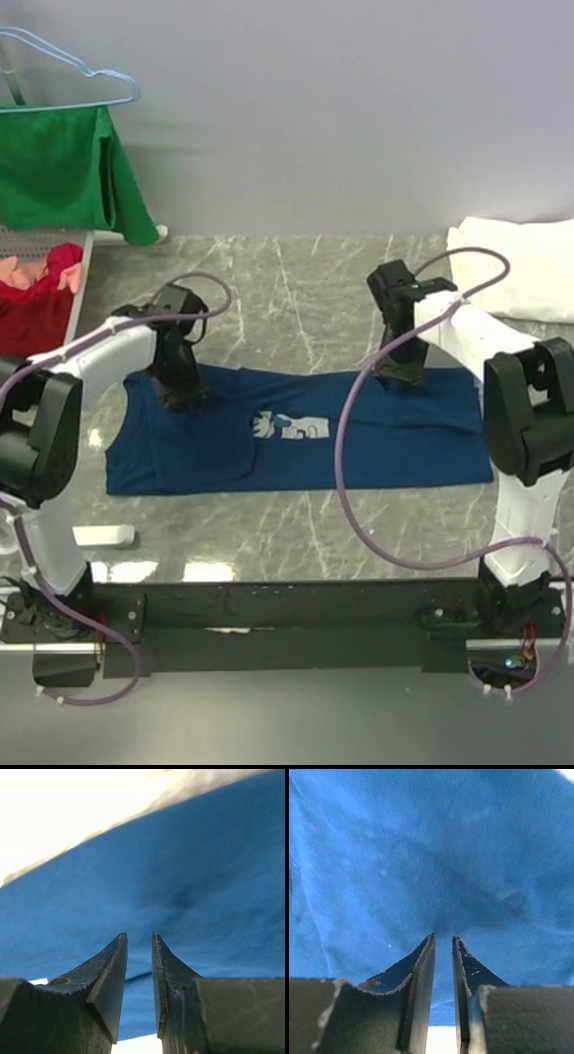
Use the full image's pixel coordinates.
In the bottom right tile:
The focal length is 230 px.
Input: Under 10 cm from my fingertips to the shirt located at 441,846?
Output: yes
